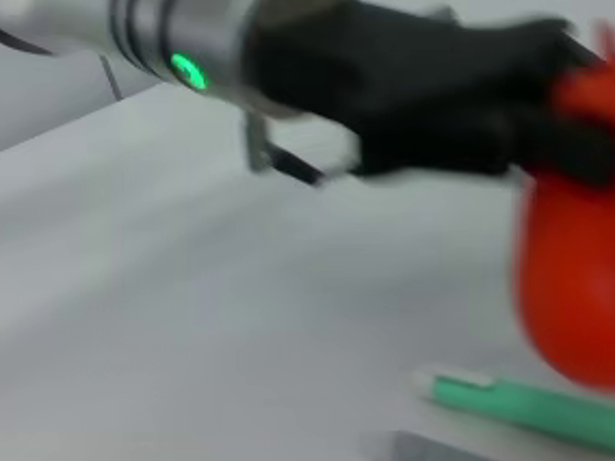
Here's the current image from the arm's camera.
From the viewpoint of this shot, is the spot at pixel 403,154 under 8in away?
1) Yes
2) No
2
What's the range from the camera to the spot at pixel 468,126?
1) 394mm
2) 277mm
1
